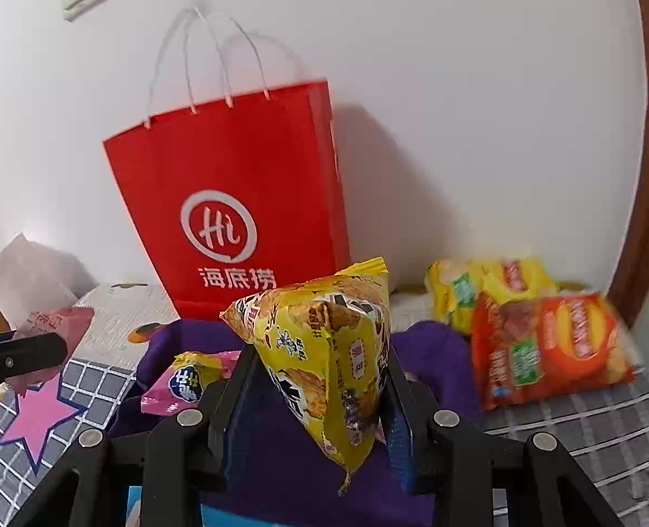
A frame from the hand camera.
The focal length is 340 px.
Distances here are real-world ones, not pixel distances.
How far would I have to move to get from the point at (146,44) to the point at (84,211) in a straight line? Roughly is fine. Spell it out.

Twelve inches

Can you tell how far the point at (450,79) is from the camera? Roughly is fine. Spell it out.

Thirteen inches

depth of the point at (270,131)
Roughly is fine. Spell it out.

Ten inches

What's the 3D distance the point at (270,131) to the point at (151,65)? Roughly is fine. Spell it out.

Ten inches

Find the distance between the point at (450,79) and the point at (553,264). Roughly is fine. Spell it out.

Twelve inches

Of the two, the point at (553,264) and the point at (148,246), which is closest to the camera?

The point at (148,246)

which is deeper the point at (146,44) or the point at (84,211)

The point at (84,211)

